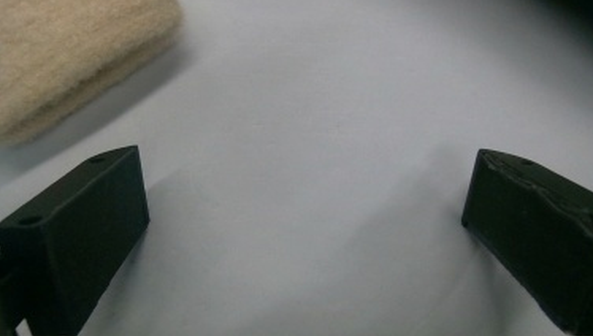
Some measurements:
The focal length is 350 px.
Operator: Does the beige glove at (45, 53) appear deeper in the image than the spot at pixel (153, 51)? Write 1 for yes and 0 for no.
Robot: 0
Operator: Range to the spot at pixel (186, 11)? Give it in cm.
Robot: The spot at pixel (186, 11) has a depth from the camera of 13.1cm.
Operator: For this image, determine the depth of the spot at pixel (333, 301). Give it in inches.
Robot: Looking through the camera, the spot at pixel (333, 301) is about 3.5in away.
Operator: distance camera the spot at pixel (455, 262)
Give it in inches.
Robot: The distance from the camera to the spot at pixel (455, 262) is 3.8in.
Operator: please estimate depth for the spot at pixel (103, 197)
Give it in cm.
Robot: The spot at pixel (103, 197) sits 7.0cm from the camera.
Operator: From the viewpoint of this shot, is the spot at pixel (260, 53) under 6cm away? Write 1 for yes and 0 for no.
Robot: 0
